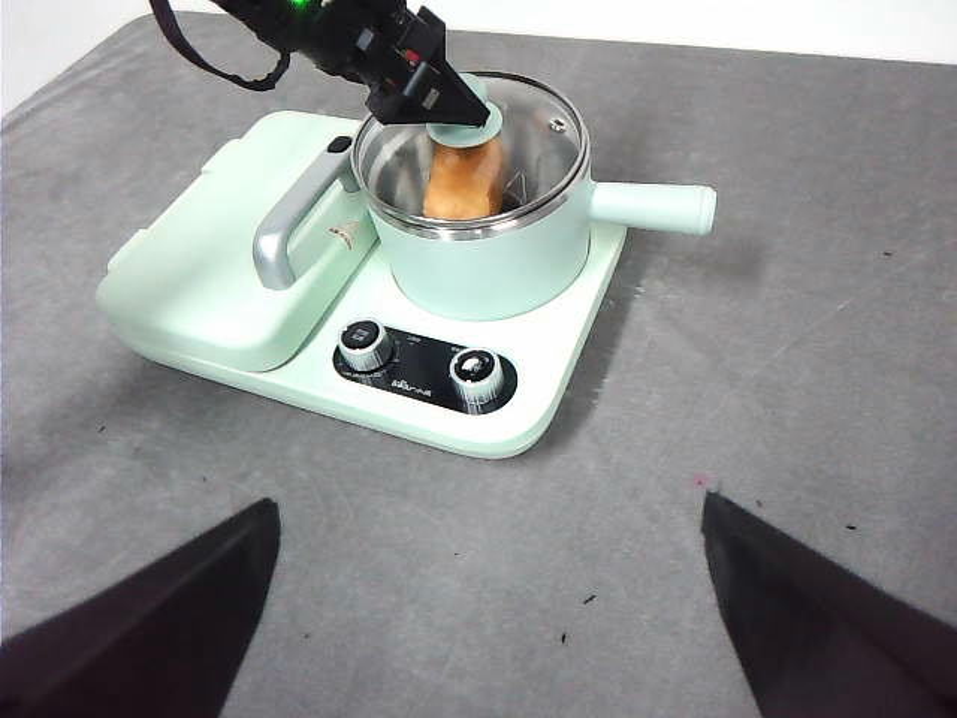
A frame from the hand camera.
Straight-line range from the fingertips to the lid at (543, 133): 15.6 inches.
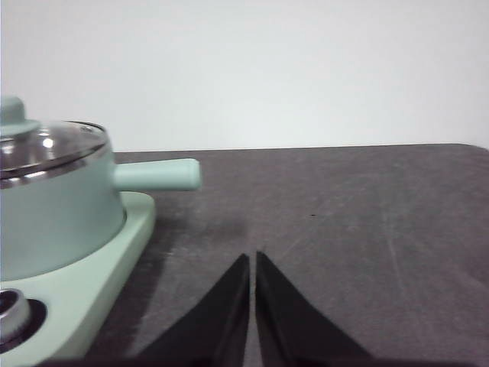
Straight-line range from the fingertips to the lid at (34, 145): 10.3 inches.
